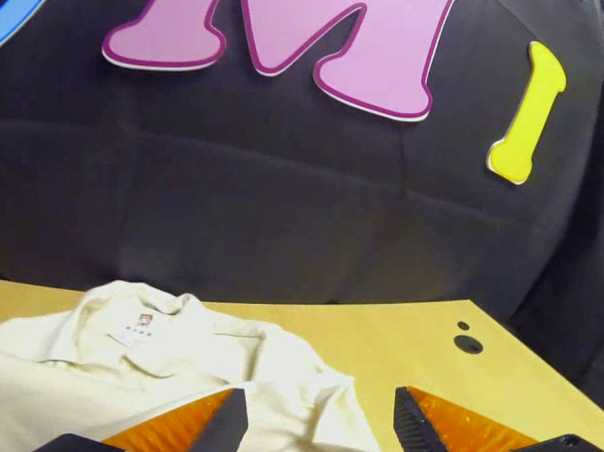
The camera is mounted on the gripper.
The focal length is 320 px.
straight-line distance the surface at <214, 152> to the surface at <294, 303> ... 28 centimetres
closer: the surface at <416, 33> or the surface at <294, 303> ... the surface at <416, 33>
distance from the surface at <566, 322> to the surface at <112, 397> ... 95 centimetres
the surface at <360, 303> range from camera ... 51 centimetres
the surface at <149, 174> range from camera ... 31 centimetres
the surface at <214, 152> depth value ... 32 centimetres
